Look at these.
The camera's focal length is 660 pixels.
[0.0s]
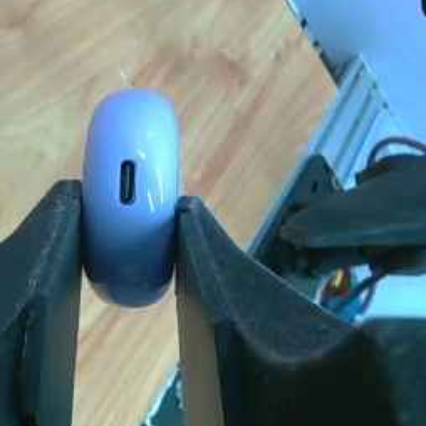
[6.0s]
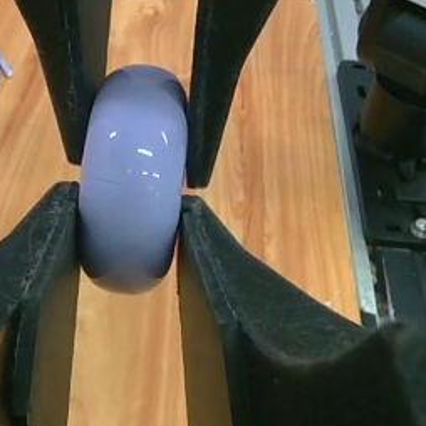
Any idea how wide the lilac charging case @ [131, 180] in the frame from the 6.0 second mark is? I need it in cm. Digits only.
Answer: 2.0
